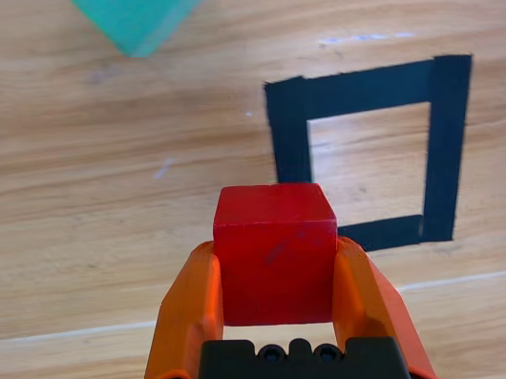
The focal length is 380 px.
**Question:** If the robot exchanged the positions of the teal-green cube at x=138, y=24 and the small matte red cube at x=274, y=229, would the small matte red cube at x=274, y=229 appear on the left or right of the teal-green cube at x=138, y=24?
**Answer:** left

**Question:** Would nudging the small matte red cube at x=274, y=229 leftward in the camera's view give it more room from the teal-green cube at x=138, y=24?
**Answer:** no

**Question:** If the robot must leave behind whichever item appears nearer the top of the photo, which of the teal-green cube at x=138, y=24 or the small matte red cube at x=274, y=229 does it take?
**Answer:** the small matte red cube

